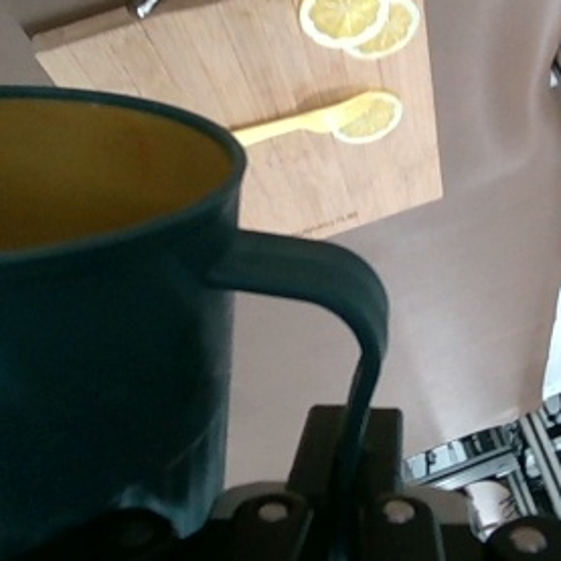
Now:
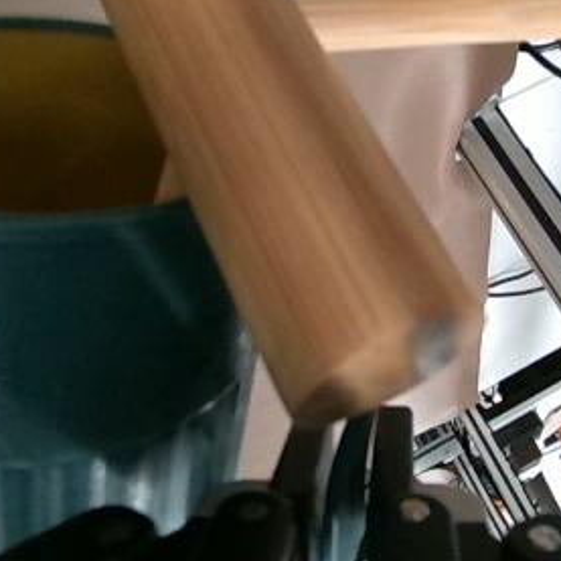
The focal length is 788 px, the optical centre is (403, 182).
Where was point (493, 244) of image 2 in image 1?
out of view
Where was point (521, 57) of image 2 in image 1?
out of view
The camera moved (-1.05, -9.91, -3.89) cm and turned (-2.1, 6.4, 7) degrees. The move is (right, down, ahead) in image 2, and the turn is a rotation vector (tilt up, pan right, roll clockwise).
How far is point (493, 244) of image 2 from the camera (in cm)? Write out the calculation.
Match in image 1: out of view, so can't triangulate
Depth ≈ 99.7 cm
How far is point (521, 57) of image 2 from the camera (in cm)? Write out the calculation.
Match in image 1: out of view, so can't triangulate
Depth ≈ 66.6 cm
